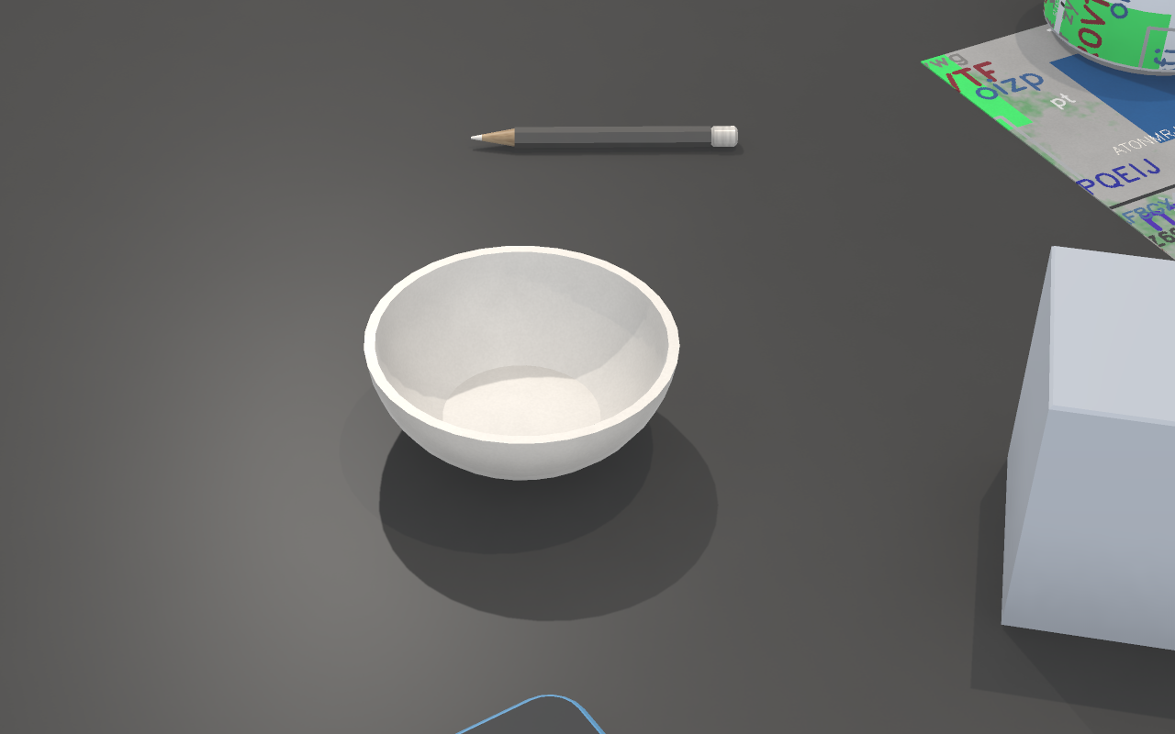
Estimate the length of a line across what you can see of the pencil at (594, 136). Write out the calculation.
True span ≈ 9.0 cm
Edges: (471, 137), (737, 136)
Span in pixels = √((737 − 471)² + (137 − 136)²) = 266 px
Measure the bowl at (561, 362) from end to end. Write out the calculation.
True span ≈ 8.4 cm
Edges: (367, 362), (677, 362)
Span in pixels = 677 − 367 = 310 px
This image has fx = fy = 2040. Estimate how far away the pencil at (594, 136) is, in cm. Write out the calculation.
Distance from the camera = focal length × true span ÷ span in pixels = 2040 × 9.0 ÷ 266 = 69.0 cm
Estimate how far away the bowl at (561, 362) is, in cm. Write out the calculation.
Distance from the camera = focal length × true span ÷ span in pixels = 2040 × 8.4 ÷ 310 = 55.3 cm
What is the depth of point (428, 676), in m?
0.51
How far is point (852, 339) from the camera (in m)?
0.62
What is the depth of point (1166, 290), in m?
0.52
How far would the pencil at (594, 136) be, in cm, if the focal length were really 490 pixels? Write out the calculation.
Distance from the camera = focal length × true span ÷ span in pixels = 490 × 9.0 ÷ 266 = 16.6 cm
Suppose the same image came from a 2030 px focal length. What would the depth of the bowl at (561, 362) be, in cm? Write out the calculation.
Distance from the camera = focal length × true span ÷ span in pixels = 2030 × 8.4 ÷ 310 = 55.0 cm
